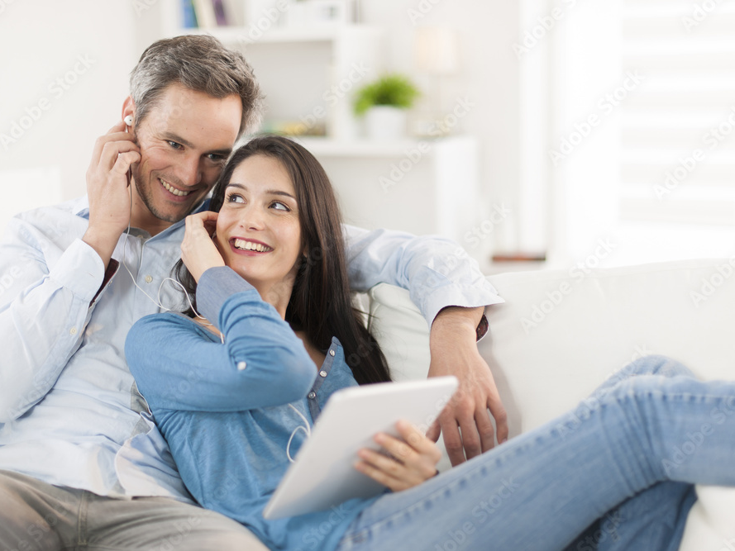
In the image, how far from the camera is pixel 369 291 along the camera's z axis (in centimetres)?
169

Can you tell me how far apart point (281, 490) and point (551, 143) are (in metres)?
3.10

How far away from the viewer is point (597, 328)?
144 cm

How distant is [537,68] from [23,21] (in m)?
2.40

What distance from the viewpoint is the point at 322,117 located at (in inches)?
159

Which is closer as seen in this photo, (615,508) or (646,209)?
(615,508)

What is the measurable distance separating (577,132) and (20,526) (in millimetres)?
3230

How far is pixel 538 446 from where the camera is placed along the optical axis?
1069 millimetres

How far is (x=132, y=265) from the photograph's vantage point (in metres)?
1.53

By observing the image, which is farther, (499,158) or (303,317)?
(499,158)

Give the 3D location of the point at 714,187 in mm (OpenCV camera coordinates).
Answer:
(1638, -413, 3507)

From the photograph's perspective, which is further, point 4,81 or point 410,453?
point 4,81

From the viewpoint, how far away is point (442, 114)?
3.84m

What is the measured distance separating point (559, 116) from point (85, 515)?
122 inches

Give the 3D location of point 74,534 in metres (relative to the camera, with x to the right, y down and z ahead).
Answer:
(-0.48, 0.43, 1.22)

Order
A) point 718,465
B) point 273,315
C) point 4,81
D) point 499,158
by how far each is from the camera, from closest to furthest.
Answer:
point 718,465, point 273,315, point 4,81, point 499,158

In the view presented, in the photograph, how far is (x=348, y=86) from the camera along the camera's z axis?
3762mm

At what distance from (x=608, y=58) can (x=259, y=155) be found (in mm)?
2733

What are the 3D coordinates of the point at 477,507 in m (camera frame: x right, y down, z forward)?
(0.15, 0.33, 1.05)

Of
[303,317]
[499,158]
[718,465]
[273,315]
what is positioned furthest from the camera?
[499,158]

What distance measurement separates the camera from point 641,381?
110 cm

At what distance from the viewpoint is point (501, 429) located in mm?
1339

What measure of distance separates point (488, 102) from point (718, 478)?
2959 mm
